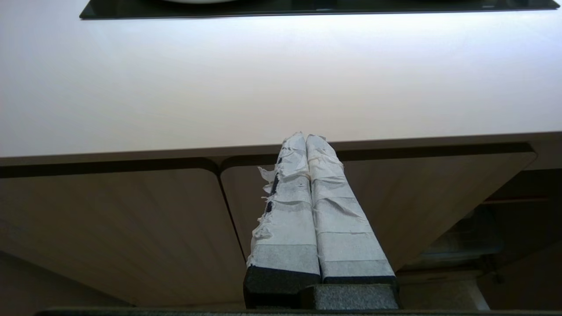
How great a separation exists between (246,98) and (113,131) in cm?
15.4

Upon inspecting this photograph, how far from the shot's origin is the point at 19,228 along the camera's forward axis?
43.8cm

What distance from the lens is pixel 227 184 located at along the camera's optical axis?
36.1 centimetres

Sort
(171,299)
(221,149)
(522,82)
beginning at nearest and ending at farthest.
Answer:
(221,149), (522,82), (171,299)

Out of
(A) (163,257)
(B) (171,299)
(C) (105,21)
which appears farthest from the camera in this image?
(B) (171,299)

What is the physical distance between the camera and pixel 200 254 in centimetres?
57.6

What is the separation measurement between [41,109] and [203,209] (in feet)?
0.75

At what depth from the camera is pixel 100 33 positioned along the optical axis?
42.5cm

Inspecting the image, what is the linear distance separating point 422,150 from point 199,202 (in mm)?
296

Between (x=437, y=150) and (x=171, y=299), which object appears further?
(x=171, y=299)

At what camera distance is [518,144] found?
347mm

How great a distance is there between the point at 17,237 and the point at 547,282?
3.992 ft

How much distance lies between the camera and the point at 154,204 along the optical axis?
1.295 ft

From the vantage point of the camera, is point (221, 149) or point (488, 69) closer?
point (221, 149)

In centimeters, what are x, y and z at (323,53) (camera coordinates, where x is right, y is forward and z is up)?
(6.0, 40.0, 15.1)

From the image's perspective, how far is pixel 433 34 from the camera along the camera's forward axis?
434 mm

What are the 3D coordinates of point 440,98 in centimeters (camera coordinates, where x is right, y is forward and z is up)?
(19.8, 35.1, 7.7)

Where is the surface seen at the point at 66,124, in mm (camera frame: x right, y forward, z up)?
(-245, 325, 42)

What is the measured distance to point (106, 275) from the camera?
26.35 inches

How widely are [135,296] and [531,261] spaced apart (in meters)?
1.17

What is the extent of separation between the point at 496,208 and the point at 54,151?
1122 millimetres

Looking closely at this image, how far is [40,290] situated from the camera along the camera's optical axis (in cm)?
65.9

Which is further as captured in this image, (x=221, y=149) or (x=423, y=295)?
(x=423, y=295)
